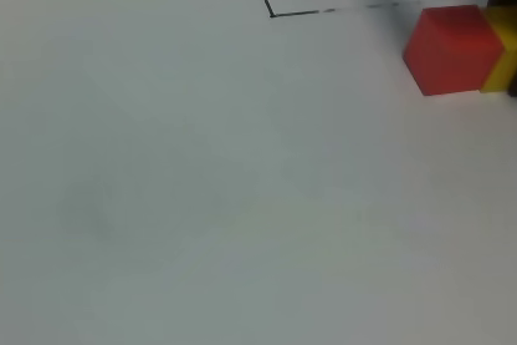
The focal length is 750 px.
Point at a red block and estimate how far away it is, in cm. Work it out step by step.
Pixel: (454, 50)
Edges: (404, 54), (501, 44)
Apparent size = √((501 − 404)² + (54 − 44)²) = 98 px
Real size ≈ 6.2 cm
Depth = focal length × real size ÷ apparent size = 750 × 6.2 ÷ 98 = 47.4 cm
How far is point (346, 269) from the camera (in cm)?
41.5
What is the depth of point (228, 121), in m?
0.477
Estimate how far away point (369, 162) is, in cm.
46.0
